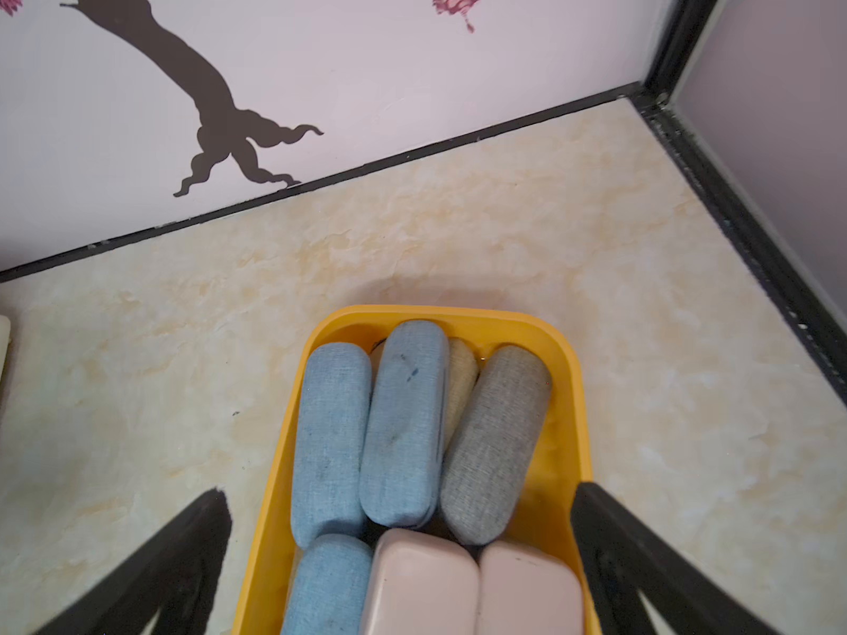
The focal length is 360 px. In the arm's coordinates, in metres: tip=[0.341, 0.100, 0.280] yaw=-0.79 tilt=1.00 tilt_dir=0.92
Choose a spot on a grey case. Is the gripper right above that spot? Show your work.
Grey case: pixel (497, 446)
Spot straight below the gripper: (462, 520)
Error right in the image ≈ 0.031 m
Error up in the image ≈ 0.050 m
Image right, in the arm's axes = (cos(yaw), sin(yaw)) = (cos(-0.79), sin(-0.79)) = (0.704, -0.710)
Image up, in the arm's axes = (-sin(yaw), cos(yaw)) = (0.710, 0.704)
Move = error right · image right + error up · image up = 0.031 · (0.704, -0.710) + 0.050 · (0.710, 0.704) = (0.057, 0.013) m
Target = tip + move = (0.341, 0.100) + (0.057, 0.013) = (0.398, 0.113) m
Length of the move = √(0.057² + 0.013²) = 0.058 m
Lined up (within 0.02 m)? 0.058 ≥ 0.02, so no
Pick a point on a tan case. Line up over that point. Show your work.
Tan case: pixel (462, 374)
Spot straight below the gripper: (462, 520)
Error right in the image ≈ 0.007 m
Error up in the image ≈ 0.115 m
Image right, in the arm's axes = (cos(yaw), sin(yaw)) = (cos(-0.79), sin(-0.79)) = (0.704, -0.710)
Image up, in the arm's axes = (-sin(yaw), cos(yaw)) = (0.710, 0.704)
Move = error right · image right + error up · image up = 0.007 · (0.704, -0.710) + 0.115 · (0.710, 0.704) = (0.087, 0.076) m
Target = tip + move = (0.341, 0.100) + (0.087, 0.076) = (0.428, 0.176) m
Length of the move = √(0.087² + 0.076²) = 0.116 m
Lined up already (within 0.02 m)? 0.116 ≥ 0.02, so no
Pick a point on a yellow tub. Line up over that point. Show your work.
Yellow tub: pixel (433, 313)
Spot straight below the gripper: (462, 520)
Error right in the image ≈ -0.015 m
Error up in the image ≈ 0.164 m
Image right, in the arm's axes = (cos(yaw), sin(yaw)) = (cos(-0.79), sin(-0.79)) = (0.704, -0.710)
Image up, in the arm's axes = (-sin(yaw), cos(yaw)) = (0.710, 0.704)
Move = error right · image right + error up · image up = -0.015 · (0.704, -0.710) + 0.164 · (0.710, 0.704) = (0.106, 0.126) m
Target = tip + move = (0.341, 0.100) + (0.106, 0.126) = (0.447, 0.226) m
Length of the move = √(0.106² + 0.126²) = 0.165 m
Lined up already (within 0.02 m)? 0.165 ≥ 0.02, so no
